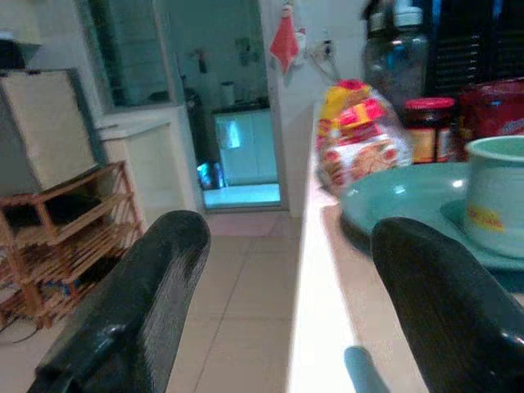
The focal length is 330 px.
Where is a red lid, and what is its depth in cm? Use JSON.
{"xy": [431, 102], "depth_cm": 44.5}
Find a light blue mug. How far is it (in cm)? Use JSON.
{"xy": [494, 220], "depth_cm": 25.3}
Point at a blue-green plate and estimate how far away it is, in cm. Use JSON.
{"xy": [426, 194], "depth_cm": 36.9}
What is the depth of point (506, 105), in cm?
37.5
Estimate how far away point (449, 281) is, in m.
0.066
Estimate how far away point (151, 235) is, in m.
0.079
